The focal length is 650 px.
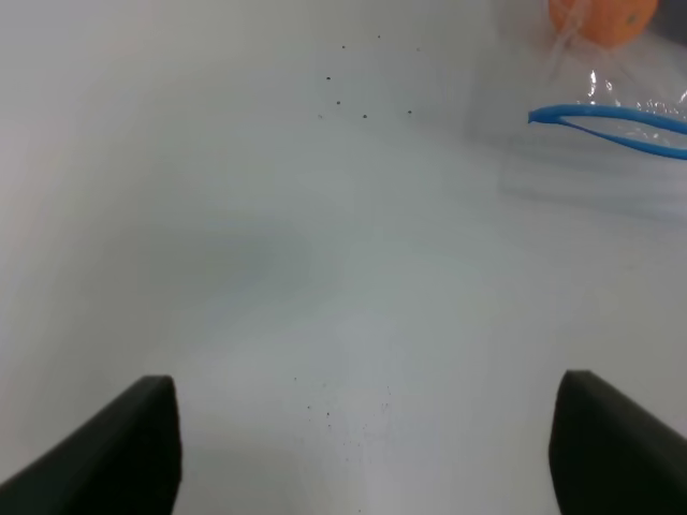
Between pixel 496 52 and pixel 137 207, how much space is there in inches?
11.75

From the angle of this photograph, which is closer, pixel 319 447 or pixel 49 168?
pixel 319 447

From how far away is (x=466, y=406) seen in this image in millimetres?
373

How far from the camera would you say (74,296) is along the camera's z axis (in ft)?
1.286

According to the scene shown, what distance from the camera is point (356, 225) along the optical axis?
0.429 m

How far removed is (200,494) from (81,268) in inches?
6.20

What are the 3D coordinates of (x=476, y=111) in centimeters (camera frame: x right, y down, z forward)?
(9.4, -11.2, 48.5)

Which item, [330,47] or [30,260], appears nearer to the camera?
[30,260]

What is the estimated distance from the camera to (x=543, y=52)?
51.9 centimetres

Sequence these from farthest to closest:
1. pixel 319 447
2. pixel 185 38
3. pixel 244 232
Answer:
pixel 185 38 > pixel 244 232 > pixel 319 447

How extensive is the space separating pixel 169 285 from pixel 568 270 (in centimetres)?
25.2

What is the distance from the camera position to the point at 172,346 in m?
0.380

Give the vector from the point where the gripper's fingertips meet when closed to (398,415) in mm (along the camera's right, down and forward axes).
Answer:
(24, 57, 244)

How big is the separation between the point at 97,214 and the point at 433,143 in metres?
0.233

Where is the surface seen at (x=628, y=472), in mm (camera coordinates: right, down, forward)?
(41, 31, 96)

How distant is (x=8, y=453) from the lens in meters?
0.346

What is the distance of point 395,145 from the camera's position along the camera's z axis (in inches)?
18.31

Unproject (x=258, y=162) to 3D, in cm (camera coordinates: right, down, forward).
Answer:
(-6.3, -6.9, 45.0)

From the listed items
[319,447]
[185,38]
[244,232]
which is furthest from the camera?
[185,38]

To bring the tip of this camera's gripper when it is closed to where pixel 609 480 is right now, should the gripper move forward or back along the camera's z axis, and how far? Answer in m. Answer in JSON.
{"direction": "back", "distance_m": 0.022}

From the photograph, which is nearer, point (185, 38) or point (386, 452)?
point (386, 452)

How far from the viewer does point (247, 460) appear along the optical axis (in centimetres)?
35.1

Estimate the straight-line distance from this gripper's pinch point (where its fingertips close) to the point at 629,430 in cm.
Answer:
4.7

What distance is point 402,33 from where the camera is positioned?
52.0 cm

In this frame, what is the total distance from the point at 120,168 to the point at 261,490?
233mm

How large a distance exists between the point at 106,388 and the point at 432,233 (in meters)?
0.219

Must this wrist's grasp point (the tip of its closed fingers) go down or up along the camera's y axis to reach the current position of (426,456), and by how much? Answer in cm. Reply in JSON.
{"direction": "down", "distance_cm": 7.7}
